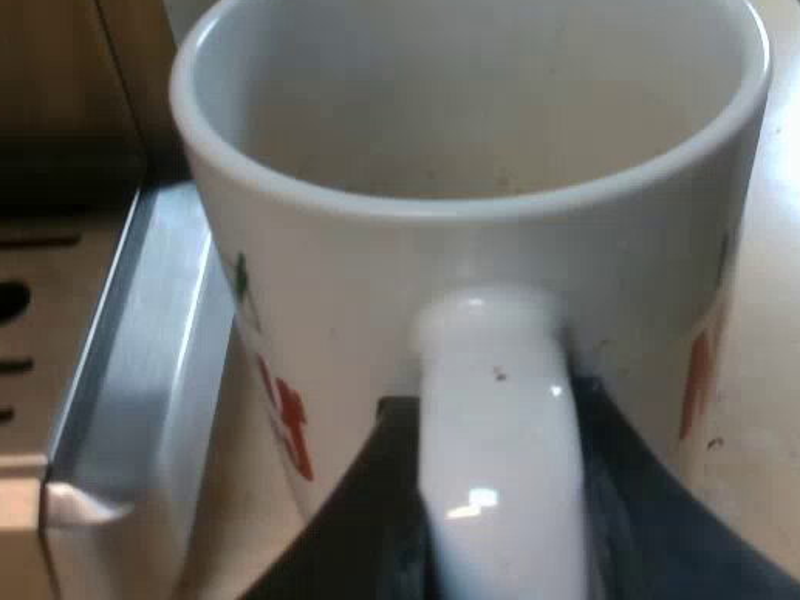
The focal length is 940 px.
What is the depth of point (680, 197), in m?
0.121
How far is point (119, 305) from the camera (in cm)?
27.4
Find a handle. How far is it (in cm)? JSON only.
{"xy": [502, 453], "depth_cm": 9.2}
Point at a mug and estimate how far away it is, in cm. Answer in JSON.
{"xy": [471, 139], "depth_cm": 18.5}
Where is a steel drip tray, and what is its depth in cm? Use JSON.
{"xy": [102, 306], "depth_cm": 27.3}
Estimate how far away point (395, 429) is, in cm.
9.6
